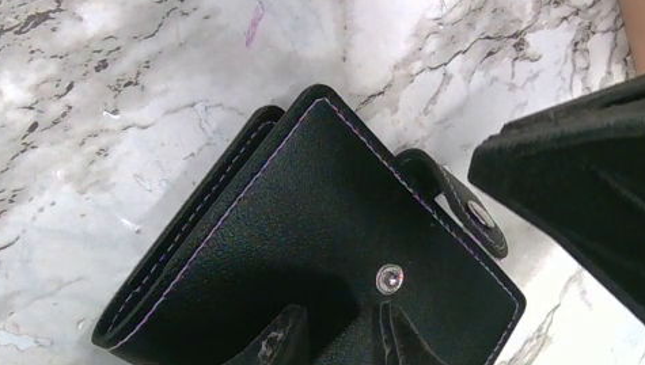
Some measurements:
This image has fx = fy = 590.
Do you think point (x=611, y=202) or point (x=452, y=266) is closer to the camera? Point (x=611, y=202).
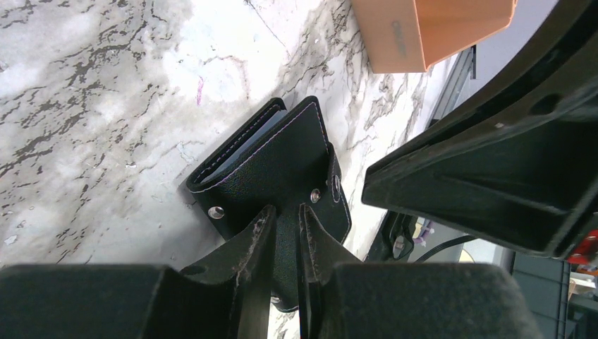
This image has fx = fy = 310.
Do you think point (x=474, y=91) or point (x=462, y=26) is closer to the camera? Point (x=462, y=26).
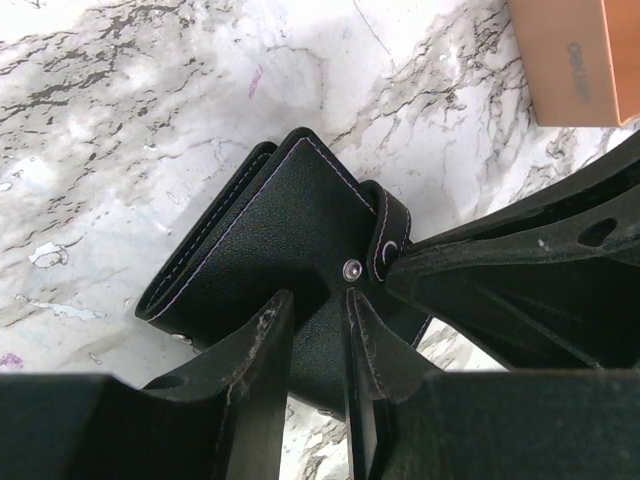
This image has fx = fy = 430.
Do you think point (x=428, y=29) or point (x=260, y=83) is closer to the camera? Point (x=260, y=83).
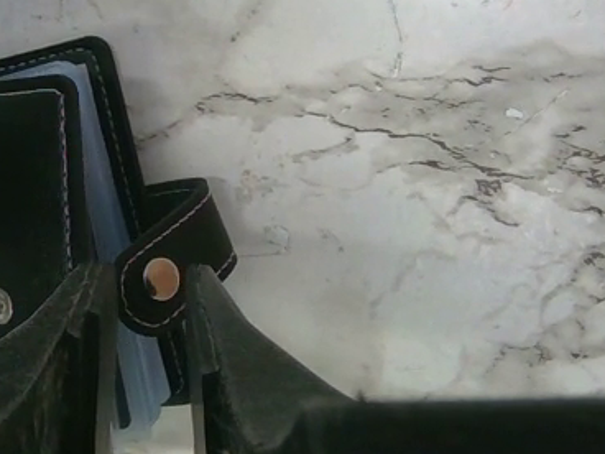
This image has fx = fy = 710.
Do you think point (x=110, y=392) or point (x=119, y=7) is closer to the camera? Point (x=110, y=392).
